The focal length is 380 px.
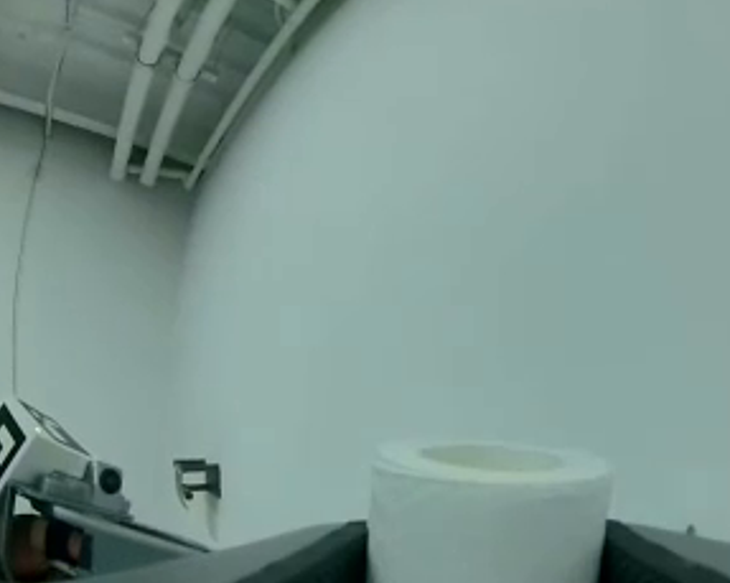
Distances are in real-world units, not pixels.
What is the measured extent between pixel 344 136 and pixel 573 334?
65.5 centimetres

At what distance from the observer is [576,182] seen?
12.91 inches

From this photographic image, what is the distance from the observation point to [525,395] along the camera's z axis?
32.1 centimetres

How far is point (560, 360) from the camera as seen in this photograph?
0.983 ft

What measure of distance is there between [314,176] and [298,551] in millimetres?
862

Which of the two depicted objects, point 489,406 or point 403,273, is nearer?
point 489,406

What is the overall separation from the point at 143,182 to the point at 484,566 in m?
2.624

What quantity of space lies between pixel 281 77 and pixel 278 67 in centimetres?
16.6

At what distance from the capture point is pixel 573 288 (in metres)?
0.305

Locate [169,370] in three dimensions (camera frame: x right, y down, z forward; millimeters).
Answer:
(-1053, 391, 2025)

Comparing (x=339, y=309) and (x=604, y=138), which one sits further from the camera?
(x=339, y=309)

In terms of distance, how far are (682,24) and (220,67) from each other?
7.033ft

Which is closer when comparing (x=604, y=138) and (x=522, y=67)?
(x=604, y=138)

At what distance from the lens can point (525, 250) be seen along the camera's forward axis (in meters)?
0.360

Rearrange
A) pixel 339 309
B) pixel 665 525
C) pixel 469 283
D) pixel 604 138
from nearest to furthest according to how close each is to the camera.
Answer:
pixel 665 525 → pixel 604 138 → pixel 469 283 → pixel 339 309

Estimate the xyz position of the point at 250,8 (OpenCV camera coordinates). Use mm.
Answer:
(-579, -1267, 1616)

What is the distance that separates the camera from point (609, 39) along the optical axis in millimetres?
328

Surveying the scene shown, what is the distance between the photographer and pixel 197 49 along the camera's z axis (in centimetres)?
141.4

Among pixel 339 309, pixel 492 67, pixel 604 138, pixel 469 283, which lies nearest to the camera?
pixel 604 138

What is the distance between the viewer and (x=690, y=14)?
9.93 inches

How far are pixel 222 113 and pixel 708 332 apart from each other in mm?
2493

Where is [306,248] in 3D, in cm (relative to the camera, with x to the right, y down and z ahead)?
(-11.9, -8.7, 80.5)

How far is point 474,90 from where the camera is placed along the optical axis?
0.492m
